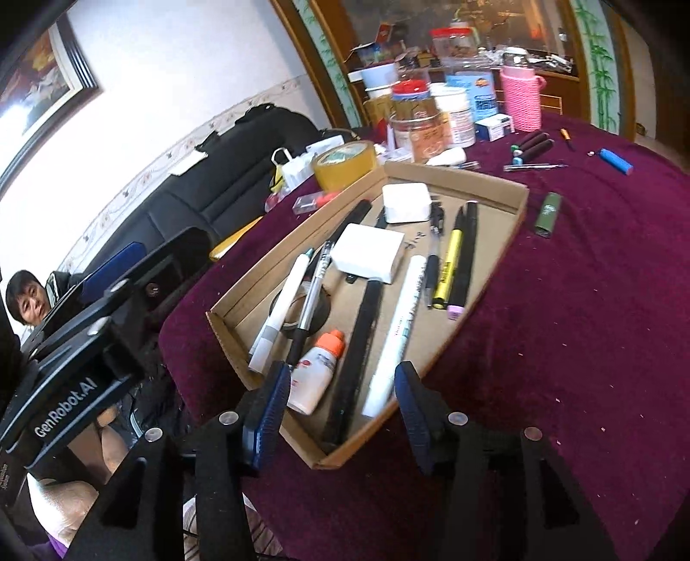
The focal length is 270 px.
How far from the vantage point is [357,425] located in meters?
0.171

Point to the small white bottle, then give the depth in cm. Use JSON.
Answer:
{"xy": [317, 371], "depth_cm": 18.8}

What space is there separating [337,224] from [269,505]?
1.020ft

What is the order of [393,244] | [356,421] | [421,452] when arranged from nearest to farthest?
[421,452]
[356,421]
[393,244]

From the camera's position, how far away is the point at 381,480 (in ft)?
0.472

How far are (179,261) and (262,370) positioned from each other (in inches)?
6.00

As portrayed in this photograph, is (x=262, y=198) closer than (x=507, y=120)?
No

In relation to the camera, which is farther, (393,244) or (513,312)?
(393,244)

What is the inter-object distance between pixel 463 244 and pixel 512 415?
0.154 meters

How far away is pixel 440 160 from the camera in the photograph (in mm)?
336

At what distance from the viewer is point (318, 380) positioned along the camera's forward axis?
0.187 m

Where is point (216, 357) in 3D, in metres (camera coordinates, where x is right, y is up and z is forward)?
(-0.139, -0.067, 0.268)

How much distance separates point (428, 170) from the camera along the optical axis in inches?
11.38

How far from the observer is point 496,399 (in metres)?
0.149

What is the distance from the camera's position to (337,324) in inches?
9.23

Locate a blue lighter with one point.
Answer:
(617, 161)

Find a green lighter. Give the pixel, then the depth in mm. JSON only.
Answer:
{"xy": [549, 214], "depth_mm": 212}

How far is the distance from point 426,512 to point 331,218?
0.315 metres

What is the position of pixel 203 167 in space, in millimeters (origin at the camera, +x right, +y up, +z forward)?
(-638, 605, 1005)

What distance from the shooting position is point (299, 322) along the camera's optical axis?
21.9cm
